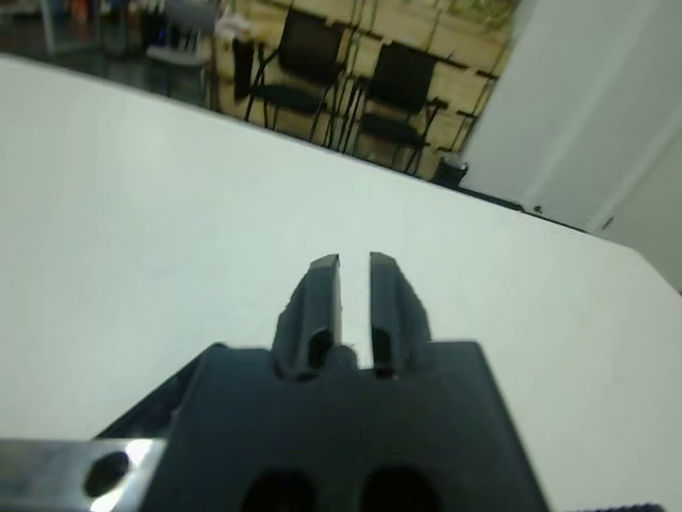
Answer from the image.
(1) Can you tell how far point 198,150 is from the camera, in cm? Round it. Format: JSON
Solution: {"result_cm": 42}
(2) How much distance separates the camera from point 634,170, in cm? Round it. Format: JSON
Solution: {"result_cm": 231}
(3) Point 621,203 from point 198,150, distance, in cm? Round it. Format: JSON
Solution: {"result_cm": 306}
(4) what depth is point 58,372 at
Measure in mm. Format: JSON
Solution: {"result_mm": 173}
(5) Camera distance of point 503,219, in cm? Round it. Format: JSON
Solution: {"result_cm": 53}
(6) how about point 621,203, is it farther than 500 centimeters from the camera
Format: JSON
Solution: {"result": false}
